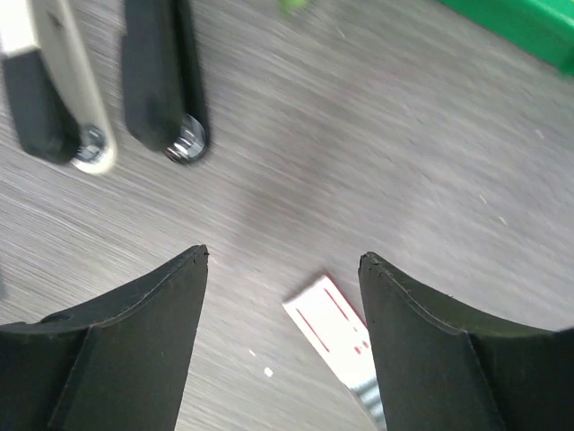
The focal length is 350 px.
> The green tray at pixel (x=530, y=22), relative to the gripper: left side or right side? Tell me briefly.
Right.
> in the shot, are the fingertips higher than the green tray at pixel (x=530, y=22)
No.
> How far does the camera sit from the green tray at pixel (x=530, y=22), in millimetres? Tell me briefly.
Maybe 207 millimeters.
